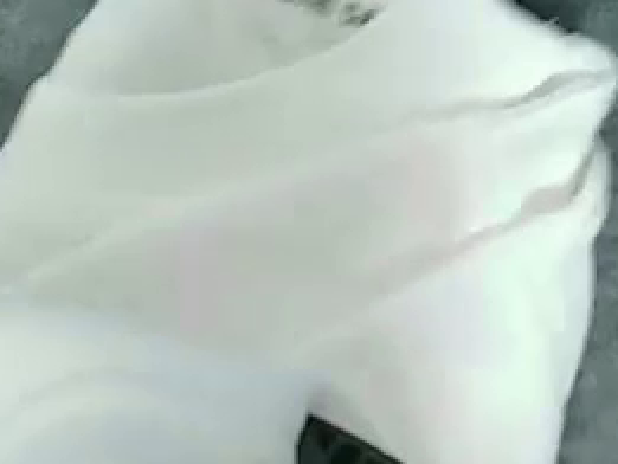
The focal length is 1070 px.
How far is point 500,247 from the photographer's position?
0.543 feet

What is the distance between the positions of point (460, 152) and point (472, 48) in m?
0.017

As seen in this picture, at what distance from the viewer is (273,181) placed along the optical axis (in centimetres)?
16.9

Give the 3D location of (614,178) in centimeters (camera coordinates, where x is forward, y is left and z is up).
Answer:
(19.8, -5.7, 1.0)

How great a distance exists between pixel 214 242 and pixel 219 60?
32mm

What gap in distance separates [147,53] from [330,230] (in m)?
0.044

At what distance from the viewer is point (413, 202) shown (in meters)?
0.167

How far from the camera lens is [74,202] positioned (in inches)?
6.81

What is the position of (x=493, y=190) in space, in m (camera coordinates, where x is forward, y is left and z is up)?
(0.167, -0.029, 0.006)

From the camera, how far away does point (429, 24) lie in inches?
6.72

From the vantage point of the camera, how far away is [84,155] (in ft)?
0.575

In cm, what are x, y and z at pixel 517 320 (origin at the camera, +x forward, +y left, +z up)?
(16.5, -3.2, -1.4)

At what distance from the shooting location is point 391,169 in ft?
0.549

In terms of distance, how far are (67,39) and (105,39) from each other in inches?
1.20

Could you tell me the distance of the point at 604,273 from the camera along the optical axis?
19.8 cm

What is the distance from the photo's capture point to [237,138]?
0.172 m

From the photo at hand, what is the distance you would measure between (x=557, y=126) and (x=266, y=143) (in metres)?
0.046

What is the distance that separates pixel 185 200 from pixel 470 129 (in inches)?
1.82
